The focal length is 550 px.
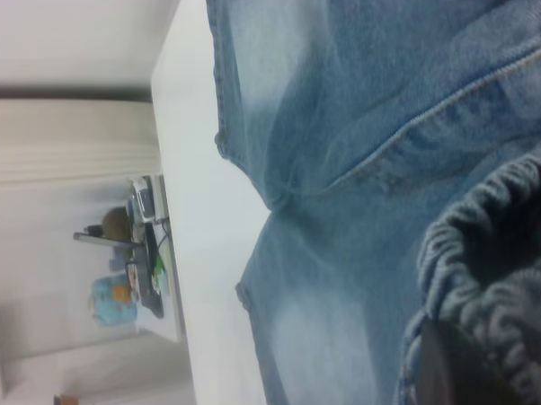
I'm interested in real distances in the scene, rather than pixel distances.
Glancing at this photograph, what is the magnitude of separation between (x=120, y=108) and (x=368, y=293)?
82.1cm

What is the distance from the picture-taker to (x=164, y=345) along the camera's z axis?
2.976m

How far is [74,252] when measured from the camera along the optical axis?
2.776 m

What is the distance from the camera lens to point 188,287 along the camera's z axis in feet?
2.878

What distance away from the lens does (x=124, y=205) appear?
8.109 feet

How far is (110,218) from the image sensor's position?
2.458 metres

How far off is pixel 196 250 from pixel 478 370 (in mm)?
707

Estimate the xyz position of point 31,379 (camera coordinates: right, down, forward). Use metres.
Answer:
(-1.202, 0.890, 2.737)

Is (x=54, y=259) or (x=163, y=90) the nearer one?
(x=163, y=90)

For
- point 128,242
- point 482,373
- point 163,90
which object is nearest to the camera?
point 482,373

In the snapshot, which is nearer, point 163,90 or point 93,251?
point 163,90

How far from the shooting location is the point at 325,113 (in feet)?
0.993

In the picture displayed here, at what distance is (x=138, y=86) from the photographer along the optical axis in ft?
3.435

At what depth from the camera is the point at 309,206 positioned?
1.053 feet

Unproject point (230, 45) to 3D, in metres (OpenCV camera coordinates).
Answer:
(-0.030, -0.119, 0.415)

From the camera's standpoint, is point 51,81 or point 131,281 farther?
point 131,281

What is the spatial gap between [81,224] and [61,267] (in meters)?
0.246

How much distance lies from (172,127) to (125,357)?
2.361 m

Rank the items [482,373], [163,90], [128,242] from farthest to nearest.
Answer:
1. [128,242]
2. [163,90]
3. [482,373]

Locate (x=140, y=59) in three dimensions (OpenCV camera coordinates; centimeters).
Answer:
(-22.1, -24.3, 93.7)

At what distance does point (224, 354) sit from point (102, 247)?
2250mm

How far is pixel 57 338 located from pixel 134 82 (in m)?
2.155

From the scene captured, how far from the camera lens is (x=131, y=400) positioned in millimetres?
2731
